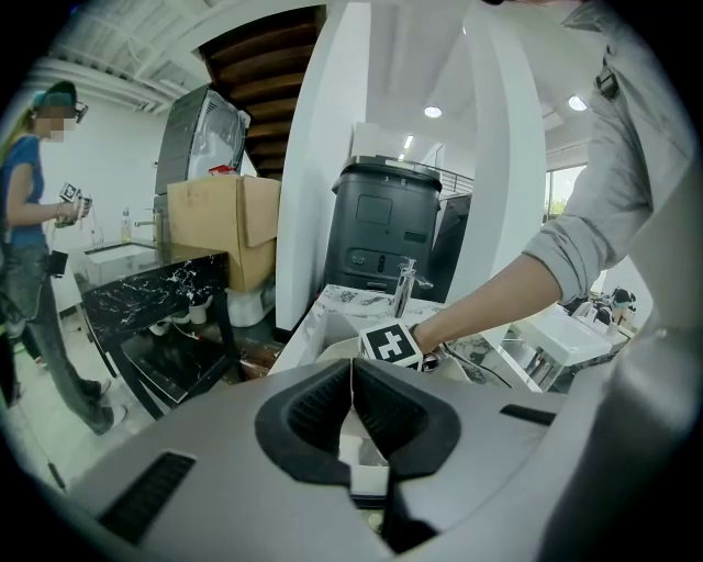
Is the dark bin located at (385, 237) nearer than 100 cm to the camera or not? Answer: yes
